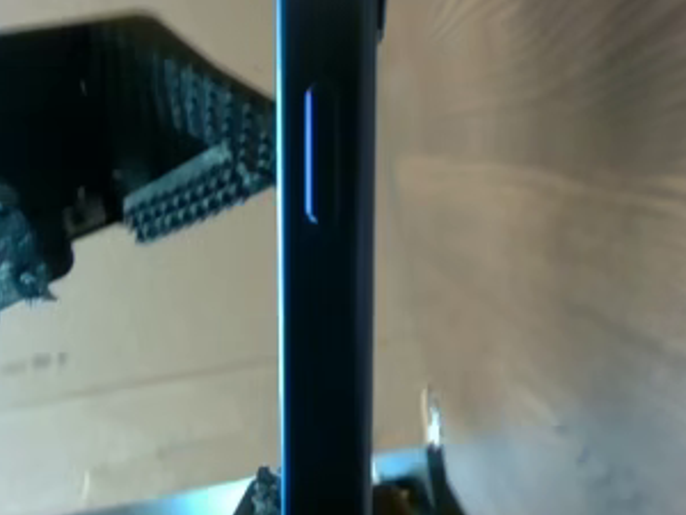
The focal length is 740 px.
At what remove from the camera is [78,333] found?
90.1 centimetres

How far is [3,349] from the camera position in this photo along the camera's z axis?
2.924ft

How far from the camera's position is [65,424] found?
91.3cm

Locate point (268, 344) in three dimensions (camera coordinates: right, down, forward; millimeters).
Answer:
(-92, 108, 928)

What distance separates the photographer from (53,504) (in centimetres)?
92.3

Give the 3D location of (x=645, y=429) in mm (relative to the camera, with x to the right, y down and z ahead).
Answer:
(143, 81, 350)

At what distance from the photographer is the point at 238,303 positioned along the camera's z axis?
91.8 centimetres

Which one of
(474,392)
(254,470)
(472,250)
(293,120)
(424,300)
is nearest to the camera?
(293,120)

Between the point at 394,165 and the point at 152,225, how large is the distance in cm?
69.5

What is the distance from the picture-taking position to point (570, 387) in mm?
442

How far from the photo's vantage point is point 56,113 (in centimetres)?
20.6

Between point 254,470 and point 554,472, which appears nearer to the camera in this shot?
point 554,472

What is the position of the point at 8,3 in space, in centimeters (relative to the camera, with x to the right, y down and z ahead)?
(-38.4, -29.1, 84.4)

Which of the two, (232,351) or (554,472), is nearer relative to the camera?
(554,472)

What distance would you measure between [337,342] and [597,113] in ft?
0.975

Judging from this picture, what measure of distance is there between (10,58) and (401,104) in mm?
618

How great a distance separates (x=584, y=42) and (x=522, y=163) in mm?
123

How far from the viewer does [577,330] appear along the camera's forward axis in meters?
0.412

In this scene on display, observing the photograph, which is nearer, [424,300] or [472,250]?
[472,250]

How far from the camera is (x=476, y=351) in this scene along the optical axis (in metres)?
0.663

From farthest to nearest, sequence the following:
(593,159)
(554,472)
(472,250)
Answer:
(472,250)
(554,472)
(593,159)

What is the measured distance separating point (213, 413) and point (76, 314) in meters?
0.206
